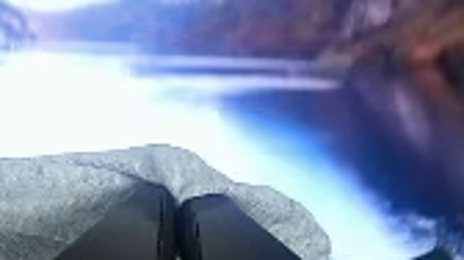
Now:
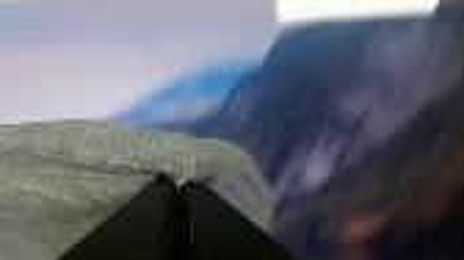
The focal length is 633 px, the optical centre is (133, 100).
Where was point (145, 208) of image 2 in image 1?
on the gripper
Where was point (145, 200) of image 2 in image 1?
on the gripper
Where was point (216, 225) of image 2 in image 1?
on the gripper
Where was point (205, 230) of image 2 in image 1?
on the gripper
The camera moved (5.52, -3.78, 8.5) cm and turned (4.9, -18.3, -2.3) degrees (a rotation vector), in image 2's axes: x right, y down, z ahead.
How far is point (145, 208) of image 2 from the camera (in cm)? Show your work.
Same point in image 1: it moves with the camera, so can't triangulate
Depth by eye: about 14.2 cm
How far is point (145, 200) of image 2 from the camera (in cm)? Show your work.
Same point in image 1: it moves with the camera, so can't triangulate
Depth by eye: about 14.3 cm
